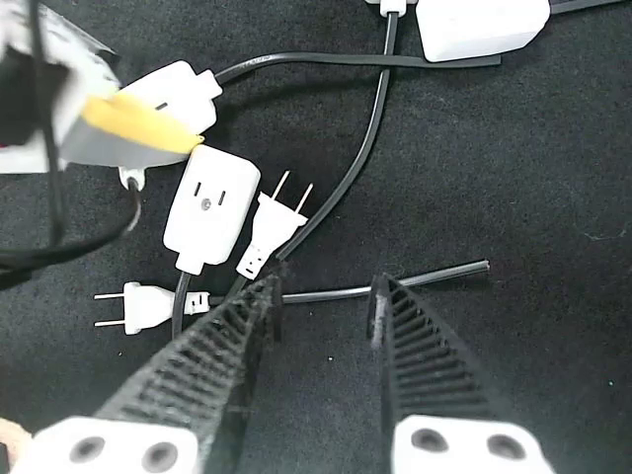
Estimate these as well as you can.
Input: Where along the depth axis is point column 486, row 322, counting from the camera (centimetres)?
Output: 19.9 cm
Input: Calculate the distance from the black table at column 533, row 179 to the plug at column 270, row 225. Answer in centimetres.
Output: 11.9 cm
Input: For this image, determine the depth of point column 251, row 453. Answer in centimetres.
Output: 20.7 cm
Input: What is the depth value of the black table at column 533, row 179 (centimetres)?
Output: 20.0 cm
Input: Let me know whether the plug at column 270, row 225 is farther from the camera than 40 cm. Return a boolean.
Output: false
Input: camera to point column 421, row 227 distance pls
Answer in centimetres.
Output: 20.4 cm
